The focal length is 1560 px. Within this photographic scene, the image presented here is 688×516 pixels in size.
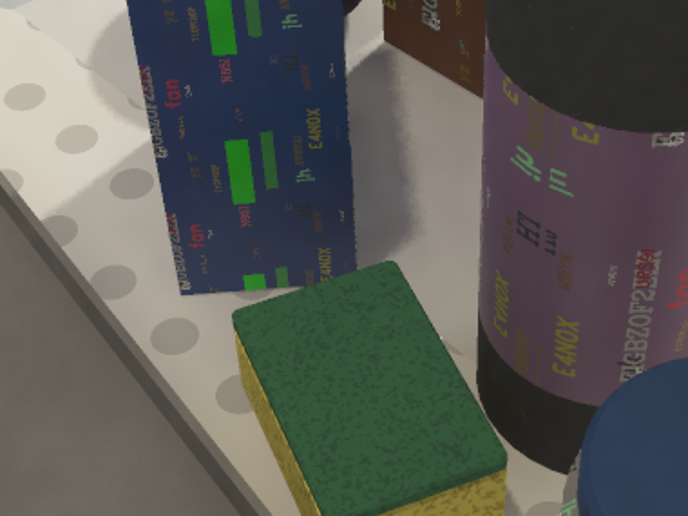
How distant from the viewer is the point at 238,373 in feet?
1.81

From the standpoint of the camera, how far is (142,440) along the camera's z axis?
1.740ft

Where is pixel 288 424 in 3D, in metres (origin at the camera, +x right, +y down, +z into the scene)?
(-0.017, 0.052, 0.487)

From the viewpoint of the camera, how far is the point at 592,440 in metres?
0.36

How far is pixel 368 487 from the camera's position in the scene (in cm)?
47.0

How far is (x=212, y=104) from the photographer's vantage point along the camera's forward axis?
1.677 feet

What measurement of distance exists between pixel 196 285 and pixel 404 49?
0.16 meters

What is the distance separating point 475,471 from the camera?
1.551ft

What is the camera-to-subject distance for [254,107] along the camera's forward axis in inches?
20.22

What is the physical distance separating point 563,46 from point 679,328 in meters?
0.11

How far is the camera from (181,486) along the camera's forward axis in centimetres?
51.7

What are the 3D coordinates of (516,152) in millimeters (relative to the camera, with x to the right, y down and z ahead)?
(48, -29, 432)
